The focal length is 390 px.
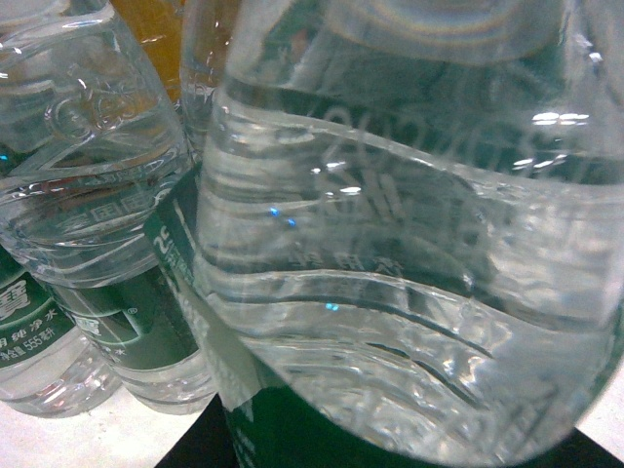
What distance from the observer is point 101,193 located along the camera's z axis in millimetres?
116

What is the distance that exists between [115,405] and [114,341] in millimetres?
91

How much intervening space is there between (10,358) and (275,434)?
5.98 inches

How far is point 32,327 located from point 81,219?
0.069 meters

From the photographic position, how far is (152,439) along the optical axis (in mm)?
196

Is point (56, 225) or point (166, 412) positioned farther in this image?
point (166, 412)

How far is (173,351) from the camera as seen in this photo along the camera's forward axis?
0.155 meters

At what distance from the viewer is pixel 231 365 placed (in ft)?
0.231

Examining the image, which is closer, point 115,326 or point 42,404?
point 115,326

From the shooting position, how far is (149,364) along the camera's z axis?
0.513 ft

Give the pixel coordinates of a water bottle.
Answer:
(409,263)

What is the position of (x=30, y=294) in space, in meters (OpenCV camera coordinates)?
(-0.111, 0.020, 0.148)

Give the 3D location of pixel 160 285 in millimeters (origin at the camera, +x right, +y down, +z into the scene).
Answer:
(-55, 14, 134)

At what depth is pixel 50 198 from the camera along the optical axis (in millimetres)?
114

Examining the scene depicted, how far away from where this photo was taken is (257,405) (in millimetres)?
64

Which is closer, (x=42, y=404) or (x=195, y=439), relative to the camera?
(x=195, y=439)

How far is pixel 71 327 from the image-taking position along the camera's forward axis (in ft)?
0.555

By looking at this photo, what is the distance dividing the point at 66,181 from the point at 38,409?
0.488ft
